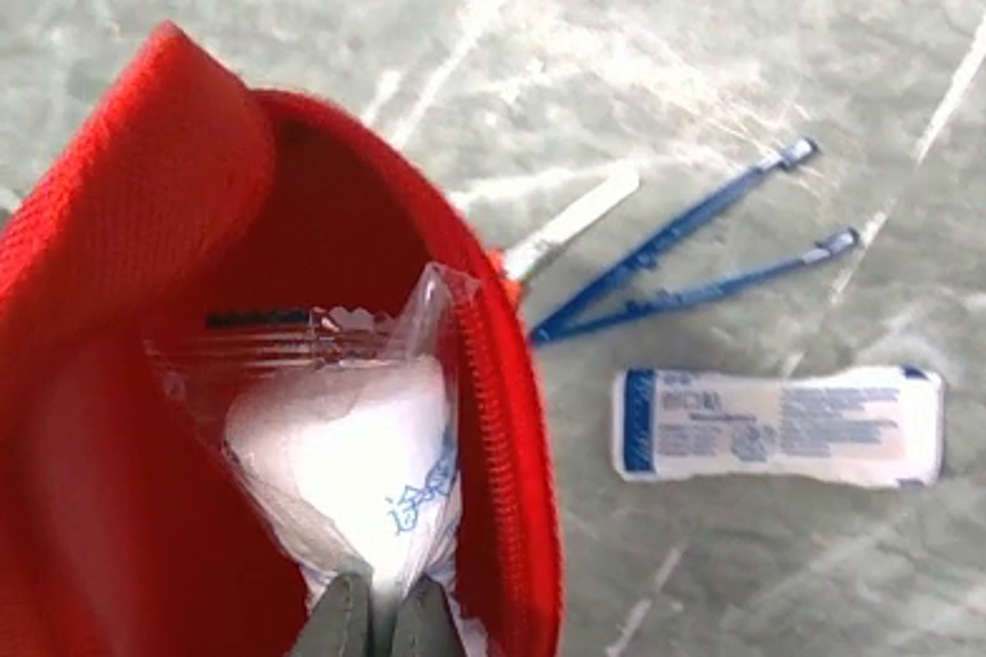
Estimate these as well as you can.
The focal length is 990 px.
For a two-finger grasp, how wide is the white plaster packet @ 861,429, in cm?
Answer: Something like 2.6 centimetres.
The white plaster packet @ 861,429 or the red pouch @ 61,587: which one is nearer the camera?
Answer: The red pouch sits closer.
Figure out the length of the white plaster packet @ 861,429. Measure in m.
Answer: I make the white plaster packet @ 861,429 about 0.085 metres.
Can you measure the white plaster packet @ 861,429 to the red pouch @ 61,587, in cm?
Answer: approx 20.9 centimetres
